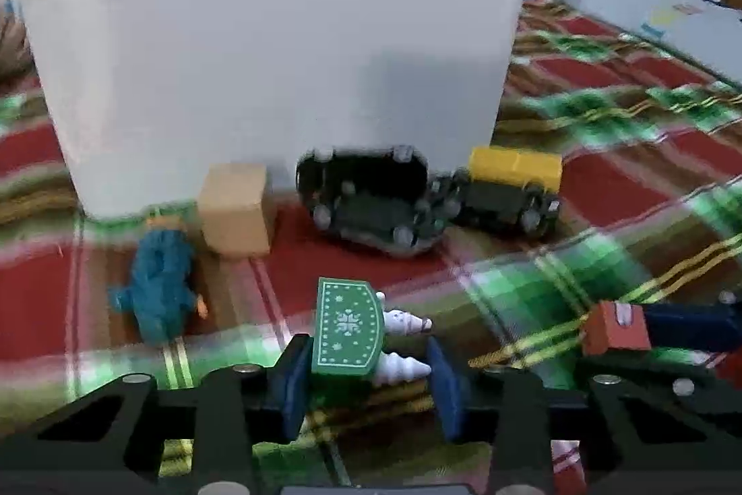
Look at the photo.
Of the two objects, the translucent white plastic bin at (263, 38) and the black toy car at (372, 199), the one with the shorter real length is the black toy car.
The way the black toy car must go, vertically in the frame, to land at the translucent white plastic bin at (263, 38) is up.
